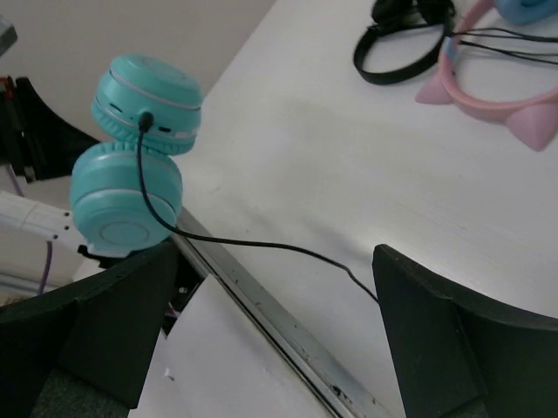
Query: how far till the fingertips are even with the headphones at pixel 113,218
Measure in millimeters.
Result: 66 millimeters
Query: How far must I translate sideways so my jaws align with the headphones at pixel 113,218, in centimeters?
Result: 11.6 centimeters left
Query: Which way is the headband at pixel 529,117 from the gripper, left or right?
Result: right
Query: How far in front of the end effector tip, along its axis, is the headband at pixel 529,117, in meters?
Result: 0.212 meters
